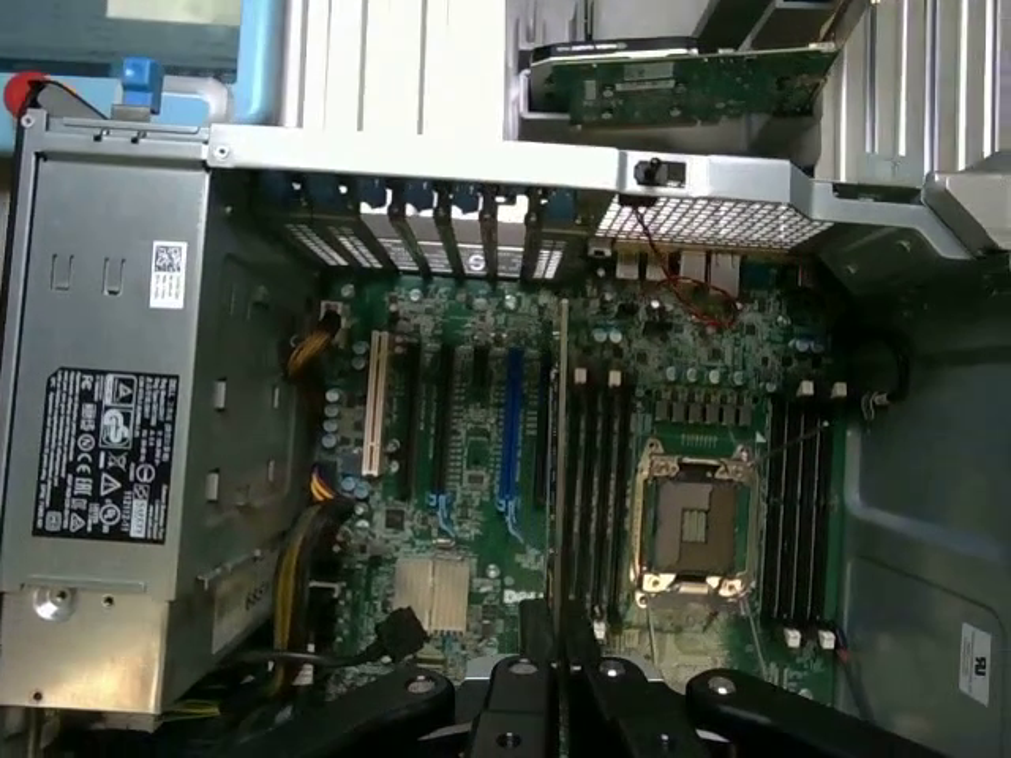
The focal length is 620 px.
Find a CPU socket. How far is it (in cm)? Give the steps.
Location: (692, 536)
Endpoints: (695, 457), (695, 600)
Span in the image = 600 - 457 = 143 px
True span: about 8.6 cm
Distance from the camera = focal length * true span / span in the image = 620 * 8.6 / 143 = 37.3 cm
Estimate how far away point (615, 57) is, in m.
0.327
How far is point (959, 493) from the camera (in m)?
0.286
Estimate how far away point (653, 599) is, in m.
0.375
